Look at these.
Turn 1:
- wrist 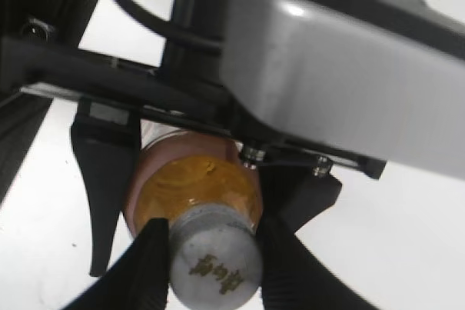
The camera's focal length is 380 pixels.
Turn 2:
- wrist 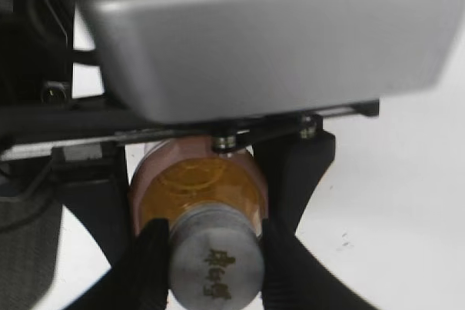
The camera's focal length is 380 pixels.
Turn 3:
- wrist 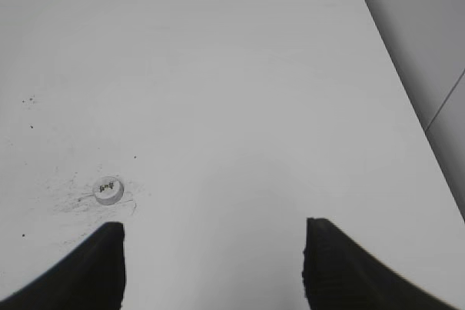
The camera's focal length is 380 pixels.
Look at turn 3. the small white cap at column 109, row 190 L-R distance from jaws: Left 11.0 cm.
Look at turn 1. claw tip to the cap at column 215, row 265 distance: 1.5 cm.
